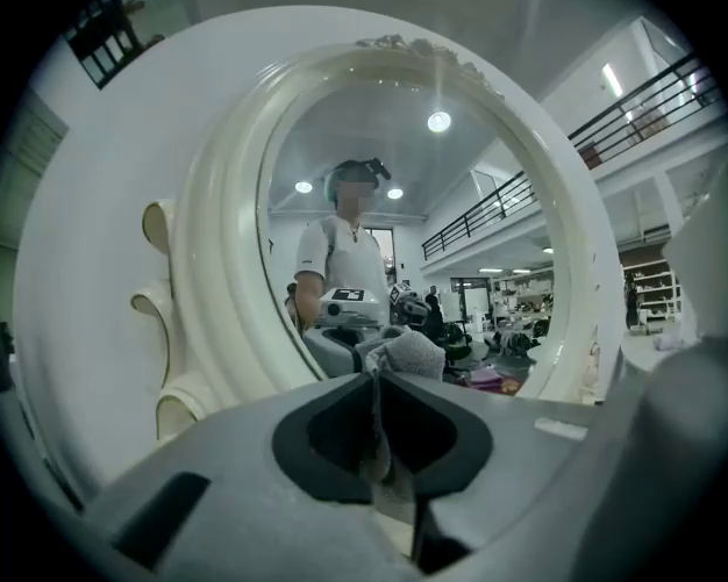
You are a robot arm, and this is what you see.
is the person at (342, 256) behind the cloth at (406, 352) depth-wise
yep
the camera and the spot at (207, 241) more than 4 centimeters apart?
yep
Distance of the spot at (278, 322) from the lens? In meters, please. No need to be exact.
Maybe 0.11 meters.
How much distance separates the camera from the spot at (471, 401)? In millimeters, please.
Depth: 62 millimeters.
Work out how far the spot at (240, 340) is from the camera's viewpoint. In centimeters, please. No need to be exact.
About 8 centimeters.
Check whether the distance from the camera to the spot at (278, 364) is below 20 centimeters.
yep
